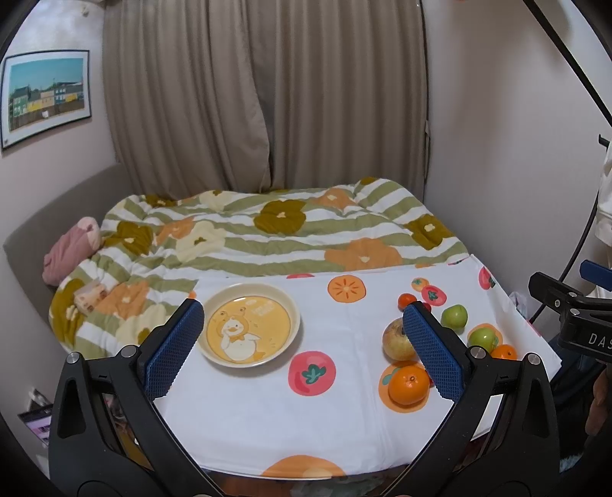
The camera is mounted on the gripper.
Any idea how far the spot at pixel (125, 164) is from the spot at pixel (151, 108) in m? Digits only. Answer: 0.461
depth of the spot at pixel (125, 164)
Answer in m. Digits only. Answer: 1.273
The spot at pixel (407, 84) is how far from the camera in m? Digits only. Answer: 1.166
Who's closer to the camera, the spot at pixel (421, 412) or the spot at pixel (124, 280)? Answer: spot at pixel (421, 412)
